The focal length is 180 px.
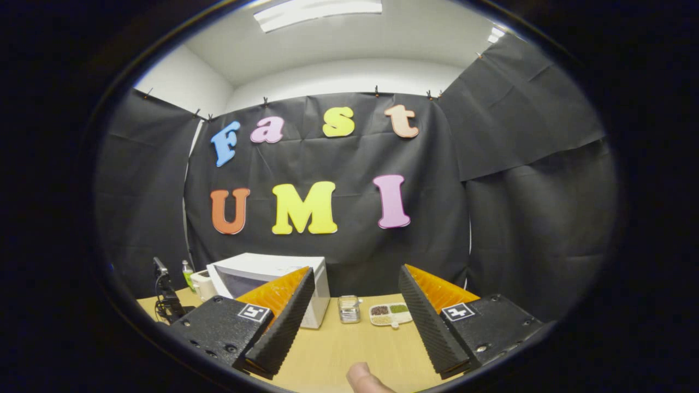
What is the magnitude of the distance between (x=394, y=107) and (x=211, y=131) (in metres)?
1.397

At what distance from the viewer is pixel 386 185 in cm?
91.1

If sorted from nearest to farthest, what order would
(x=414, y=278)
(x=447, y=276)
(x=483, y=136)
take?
(x=414, y=278), (x=483, y=136), (x=447, y=276)

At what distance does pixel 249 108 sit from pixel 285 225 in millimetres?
1046

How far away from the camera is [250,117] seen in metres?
0.995

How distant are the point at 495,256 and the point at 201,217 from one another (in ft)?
5.701

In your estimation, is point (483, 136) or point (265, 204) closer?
point (483, 136)

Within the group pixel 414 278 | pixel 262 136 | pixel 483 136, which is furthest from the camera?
pixel 262 136

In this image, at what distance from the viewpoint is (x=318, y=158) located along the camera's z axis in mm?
960

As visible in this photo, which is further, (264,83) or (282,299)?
(264,83)

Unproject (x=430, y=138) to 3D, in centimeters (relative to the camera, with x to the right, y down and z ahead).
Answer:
(48.5, -43.4, 94.2)

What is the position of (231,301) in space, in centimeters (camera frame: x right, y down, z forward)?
(-6.9, 6.5, 6.8)

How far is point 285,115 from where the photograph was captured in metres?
0.997

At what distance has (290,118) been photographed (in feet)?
3.266

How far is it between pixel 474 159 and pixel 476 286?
2.628 feet

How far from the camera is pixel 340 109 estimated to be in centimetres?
99.5

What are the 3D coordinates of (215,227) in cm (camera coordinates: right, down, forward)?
(-86.2, 19.6, 87.3)

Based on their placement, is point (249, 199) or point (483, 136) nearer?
point (483, 136)

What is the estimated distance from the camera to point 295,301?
3.55 inches

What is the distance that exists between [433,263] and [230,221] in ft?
3.985

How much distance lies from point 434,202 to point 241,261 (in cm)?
99.4

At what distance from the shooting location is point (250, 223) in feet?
2.934

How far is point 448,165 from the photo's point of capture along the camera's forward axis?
0.909m
